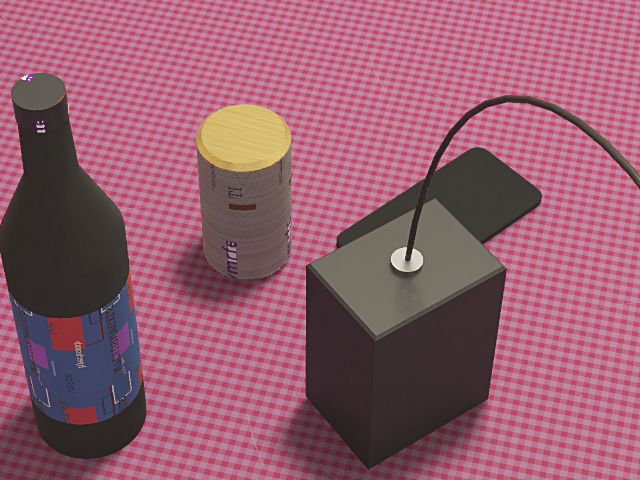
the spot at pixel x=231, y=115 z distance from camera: 113.9 centimeters
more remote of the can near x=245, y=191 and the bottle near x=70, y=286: the can
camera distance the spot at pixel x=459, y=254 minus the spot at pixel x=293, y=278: -17.3 centimeters
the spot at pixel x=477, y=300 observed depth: 102.6 centimeters
